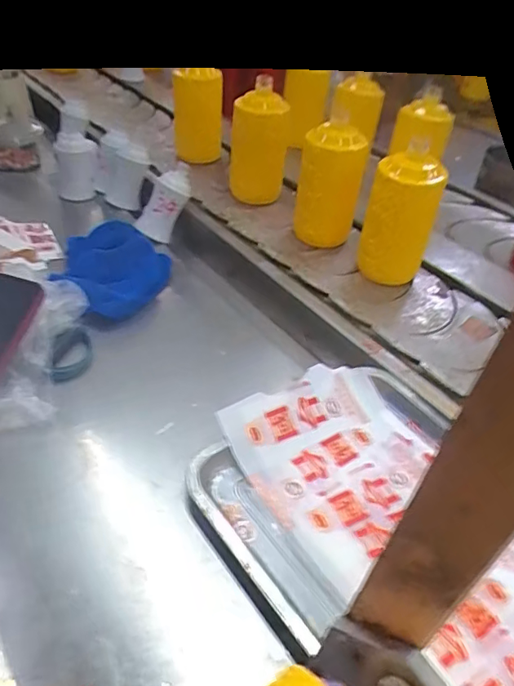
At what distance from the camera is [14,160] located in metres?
0.90

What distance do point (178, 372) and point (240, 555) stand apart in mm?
268

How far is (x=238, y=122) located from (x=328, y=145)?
209mm

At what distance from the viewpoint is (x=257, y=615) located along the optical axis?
0.38m

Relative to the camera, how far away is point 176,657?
0.35 meters

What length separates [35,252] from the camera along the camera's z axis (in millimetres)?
715

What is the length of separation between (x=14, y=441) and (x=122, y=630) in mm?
202

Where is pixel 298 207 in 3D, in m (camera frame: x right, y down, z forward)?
(0.063, -0.207, 0.792)

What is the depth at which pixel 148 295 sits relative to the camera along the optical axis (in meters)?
0.67

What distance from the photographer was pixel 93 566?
0.39 meters

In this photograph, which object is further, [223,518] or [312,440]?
[312,440]

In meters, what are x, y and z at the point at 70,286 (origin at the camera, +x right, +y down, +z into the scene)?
(-0.216, -0.066, 0.597)

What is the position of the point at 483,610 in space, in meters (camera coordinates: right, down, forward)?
(0.175, 0.207, 0.399)

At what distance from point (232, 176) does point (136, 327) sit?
41.5 centimetres

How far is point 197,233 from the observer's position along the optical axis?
0.85 meters

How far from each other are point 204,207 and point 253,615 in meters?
0.67

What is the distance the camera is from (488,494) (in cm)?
19.3

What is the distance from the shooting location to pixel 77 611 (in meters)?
0.37

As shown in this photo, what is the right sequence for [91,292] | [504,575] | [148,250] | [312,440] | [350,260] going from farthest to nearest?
1. [350,260]
2. [148,250]
3. [91,292]
4. [312,440]
5. [504,575]

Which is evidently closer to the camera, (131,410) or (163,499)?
(163,499)

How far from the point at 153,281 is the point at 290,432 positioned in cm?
30.4

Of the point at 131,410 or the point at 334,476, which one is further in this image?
the point at 131,410

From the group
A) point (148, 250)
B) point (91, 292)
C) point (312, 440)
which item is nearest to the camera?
point (312, 440)
